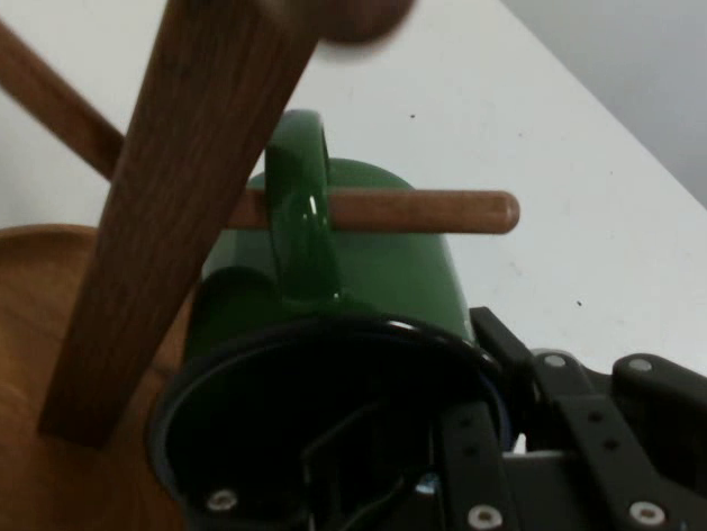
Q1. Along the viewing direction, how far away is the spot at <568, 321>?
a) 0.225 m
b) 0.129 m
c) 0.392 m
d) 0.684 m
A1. c) 0.392 m

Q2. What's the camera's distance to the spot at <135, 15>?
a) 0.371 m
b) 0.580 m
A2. a) 0.371 m

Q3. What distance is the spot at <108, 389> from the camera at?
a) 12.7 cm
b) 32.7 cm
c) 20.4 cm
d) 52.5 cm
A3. c) 20.4 cm

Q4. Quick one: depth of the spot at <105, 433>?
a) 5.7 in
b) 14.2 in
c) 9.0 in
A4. c) 9.0 in

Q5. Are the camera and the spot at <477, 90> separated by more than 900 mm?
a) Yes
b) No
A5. b) No

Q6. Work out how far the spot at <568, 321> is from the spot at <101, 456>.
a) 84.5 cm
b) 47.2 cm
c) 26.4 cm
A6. c) 26.4 cm

